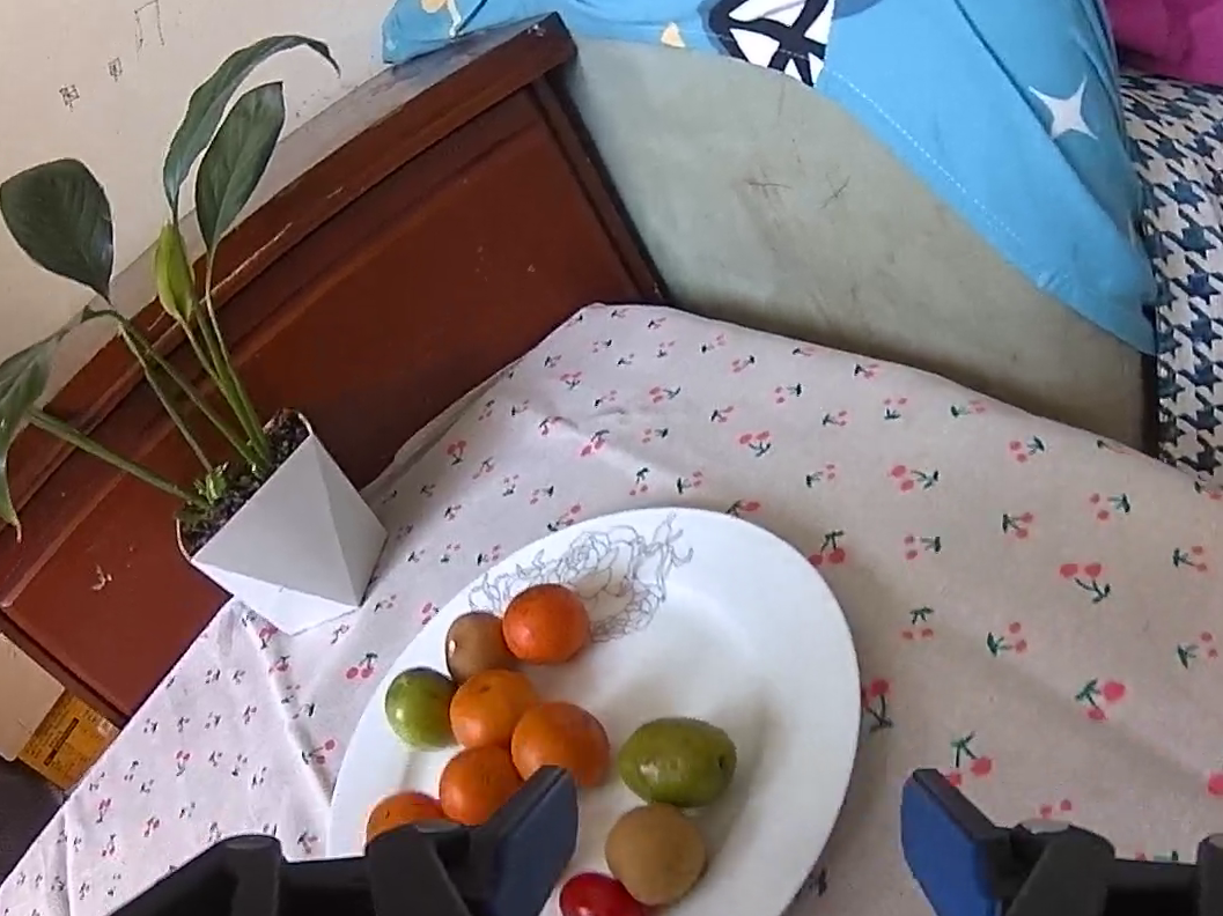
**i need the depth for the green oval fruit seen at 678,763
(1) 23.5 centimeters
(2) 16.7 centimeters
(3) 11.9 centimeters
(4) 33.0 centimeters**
(1)

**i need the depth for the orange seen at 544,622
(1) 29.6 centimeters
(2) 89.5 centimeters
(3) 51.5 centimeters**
(1)

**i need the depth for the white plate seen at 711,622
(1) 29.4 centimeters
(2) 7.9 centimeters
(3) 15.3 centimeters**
(1)

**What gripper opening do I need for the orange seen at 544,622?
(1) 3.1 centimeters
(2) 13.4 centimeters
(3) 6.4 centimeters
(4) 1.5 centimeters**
(1)

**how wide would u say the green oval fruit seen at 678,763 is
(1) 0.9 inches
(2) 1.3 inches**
(2)

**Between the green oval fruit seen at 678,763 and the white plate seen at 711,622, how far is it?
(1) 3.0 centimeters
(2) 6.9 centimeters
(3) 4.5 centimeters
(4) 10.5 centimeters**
(2)

